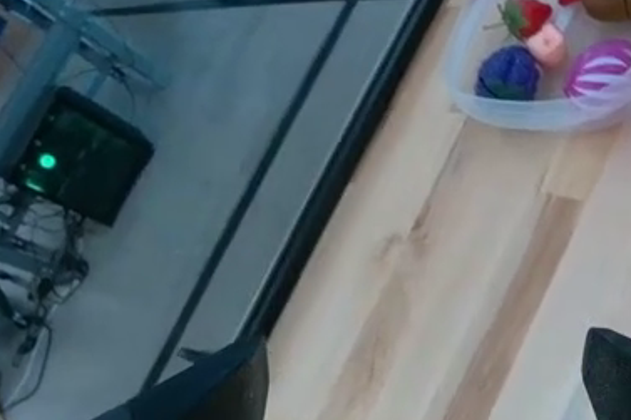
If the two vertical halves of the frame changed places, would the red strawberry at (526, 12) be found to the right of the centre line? No.
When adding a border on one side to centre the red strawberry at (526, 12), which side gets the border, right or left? Right.
